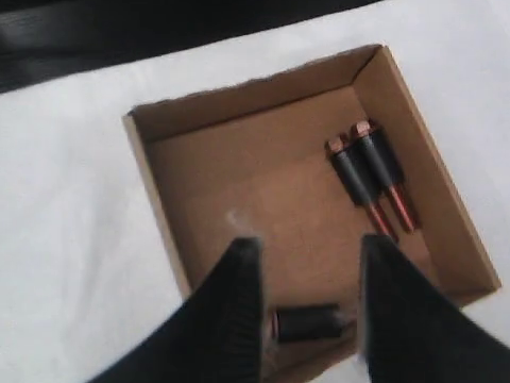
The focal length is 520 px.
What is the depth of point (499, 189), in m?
0.350
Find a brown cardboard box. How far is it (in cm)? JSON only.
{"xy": [234, 165], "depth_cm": 31.7}
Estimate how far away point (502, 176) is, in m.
0.354
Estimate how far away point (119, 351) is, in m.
0.274
